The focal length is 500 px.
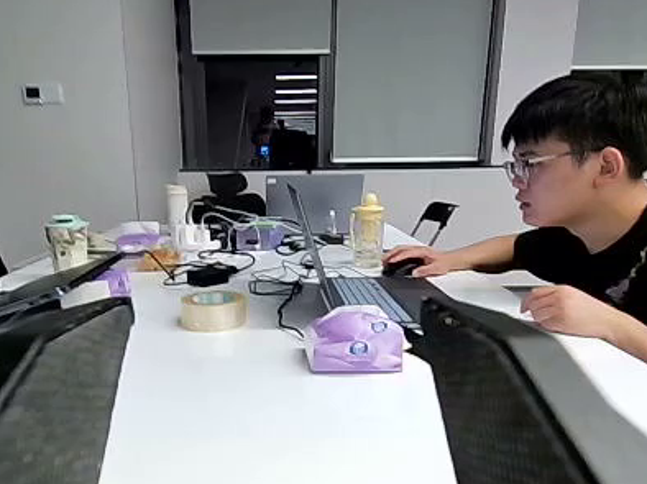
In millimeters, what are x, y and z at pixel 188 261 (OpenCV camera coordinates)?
(-347, 51, 1249)

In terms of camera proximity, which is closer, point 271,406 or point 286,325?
point 271,406

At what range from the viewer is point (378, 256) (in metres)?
1.205

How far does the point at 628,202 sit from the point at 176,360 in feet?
2.465

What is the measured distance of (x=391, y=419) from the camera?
51.6cm

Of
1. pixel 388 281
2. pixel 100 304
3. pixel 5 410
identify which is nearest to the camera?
pixel 5 410

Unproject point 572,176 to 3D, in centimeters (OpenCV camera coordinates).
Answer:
(39.4, -10.2, 83.8)

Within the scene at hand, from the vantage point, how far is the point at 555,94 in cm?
84.3

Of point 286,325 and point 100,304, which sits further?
point 286,325

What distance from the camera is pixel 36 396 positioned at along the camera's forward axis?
62 millimetres

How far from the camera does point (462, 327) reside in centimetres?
8.3

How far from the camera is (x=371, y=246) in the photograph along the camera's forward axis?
3.899ft

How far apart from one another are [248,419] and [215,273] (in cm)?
60.8

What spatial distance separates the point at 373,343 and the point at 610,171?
1.634ft

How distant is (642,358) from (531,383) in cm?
77.1

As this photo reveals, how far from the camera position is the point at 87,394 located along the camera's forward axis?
0.253ft

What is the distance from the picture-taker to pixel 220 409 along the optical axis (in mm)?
528

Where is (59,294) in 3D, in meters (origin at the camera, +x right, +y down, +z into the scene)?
(-0.403, 0.080, 0.732)

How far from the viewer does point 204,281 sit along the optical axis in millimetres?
1066

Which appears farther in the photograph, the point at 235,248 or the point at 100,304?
the point at 235,248

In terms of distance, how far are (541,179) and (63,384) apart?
2.894ft

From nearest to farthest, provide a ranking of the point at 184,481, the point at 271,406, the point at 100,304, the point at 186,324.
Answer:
the point at 100,304
the point at 184,481
the point at 271,406
the point at 186,324

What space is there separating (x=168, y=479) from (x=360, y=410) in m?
0.215
